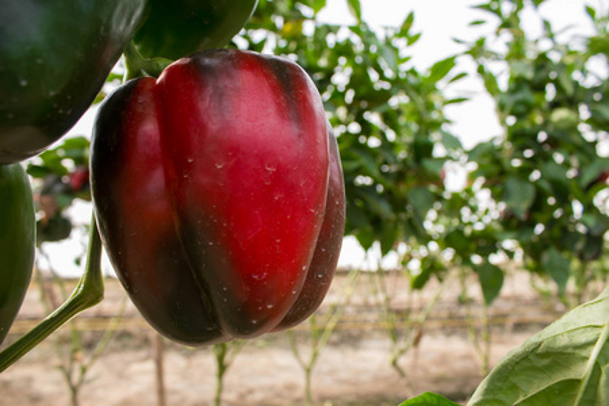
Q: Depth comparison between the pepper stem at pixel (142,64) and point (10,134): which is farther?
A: pepper stem at pixel (142,64)
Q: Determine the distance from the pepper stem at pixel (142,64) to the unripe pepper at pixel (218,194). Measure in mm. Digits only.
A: 65
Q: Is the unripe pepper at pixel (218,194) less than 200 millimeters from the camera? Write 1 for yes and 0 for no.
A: 0
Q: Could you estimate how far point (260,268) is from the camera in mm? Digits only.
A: 319
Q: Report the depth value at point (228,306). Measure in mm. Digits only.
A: 322
